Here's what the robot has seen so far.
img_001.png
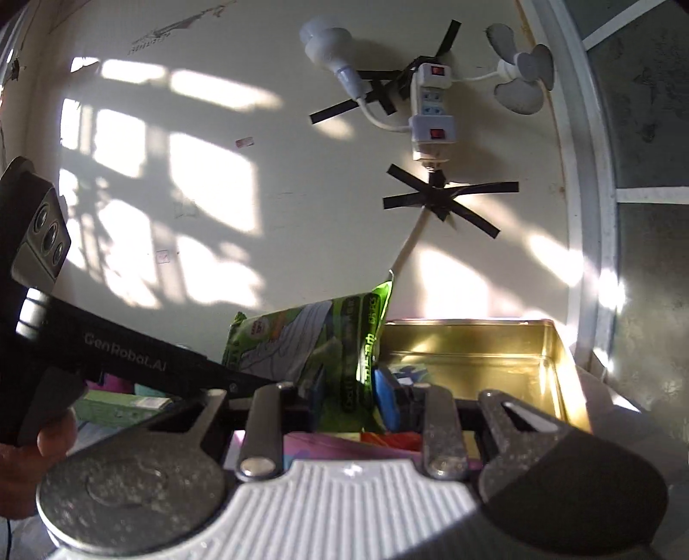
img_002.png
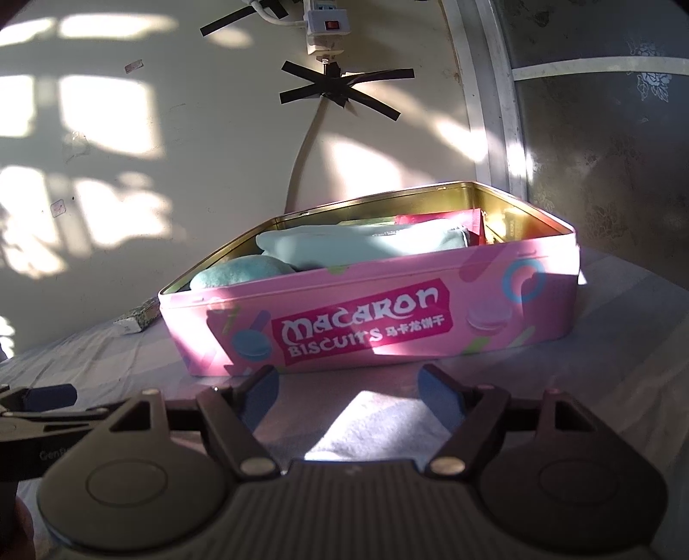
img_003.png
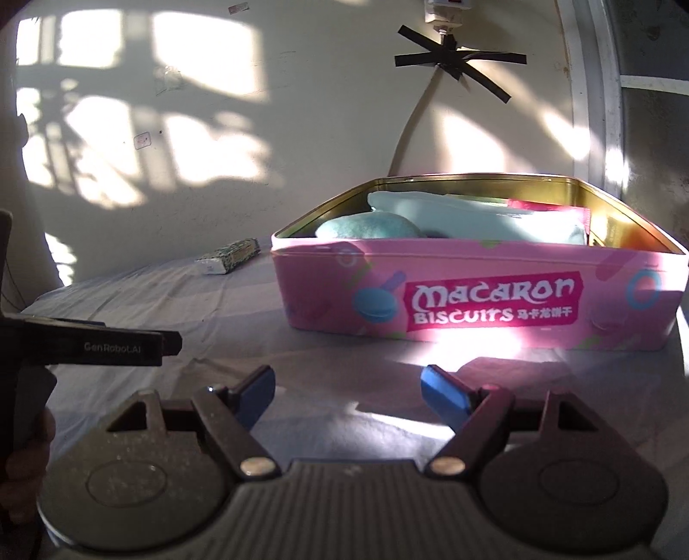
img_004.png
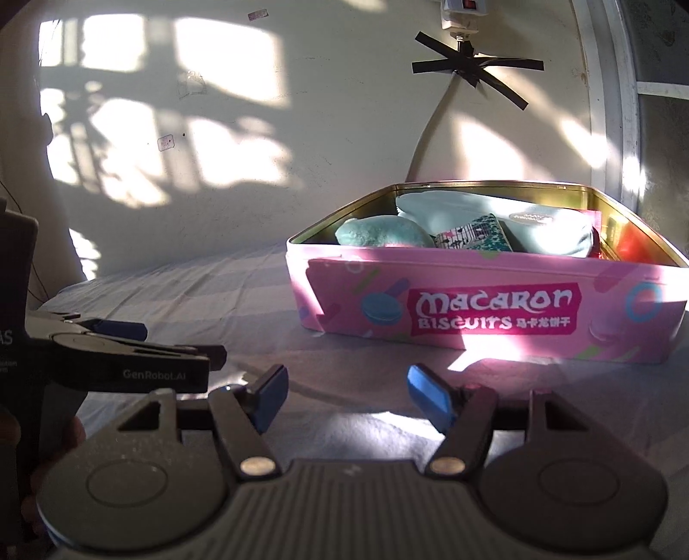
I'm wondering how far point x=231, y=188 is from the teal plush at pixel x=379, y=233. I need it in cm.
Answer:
35.3
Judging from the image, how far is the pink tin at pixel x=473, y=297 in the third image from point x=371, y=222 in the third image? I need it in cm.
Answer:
8.0
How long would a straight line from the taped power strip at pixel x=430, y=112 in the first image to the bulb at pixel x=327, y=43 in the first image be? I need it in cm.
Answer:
18.8
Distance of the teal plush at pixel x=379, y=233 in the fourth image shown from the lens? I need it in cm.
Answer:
22.6
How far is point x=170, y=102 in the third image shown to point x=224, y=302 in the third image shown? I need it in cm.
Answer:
35.0
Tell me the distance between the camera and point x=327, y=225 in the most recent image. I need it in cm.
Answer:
29.0
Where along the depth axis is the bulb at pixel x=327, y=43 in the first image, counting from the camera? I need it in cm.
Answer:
36.2
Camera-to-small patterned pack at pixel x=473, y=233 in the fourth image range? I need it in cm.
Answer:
23.8
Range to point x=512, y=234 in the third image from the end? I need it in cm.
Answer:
29.7
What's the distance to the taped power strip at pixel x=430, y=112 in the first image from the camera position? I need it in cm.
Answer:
41.5
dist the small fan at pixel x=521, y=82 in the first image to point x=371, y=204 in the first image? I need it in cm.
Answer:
29.4
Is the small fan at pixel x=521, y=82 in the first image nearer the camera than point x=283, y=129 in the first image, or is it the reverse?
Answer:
small fan at pixel x=521, y=82 in the first image
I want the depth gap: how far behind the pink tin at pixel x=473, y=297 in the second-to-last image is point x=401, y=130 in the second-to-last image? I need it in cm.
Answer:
25.2
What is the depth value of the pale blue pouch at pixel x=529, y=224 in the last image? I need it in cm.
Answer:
24.4
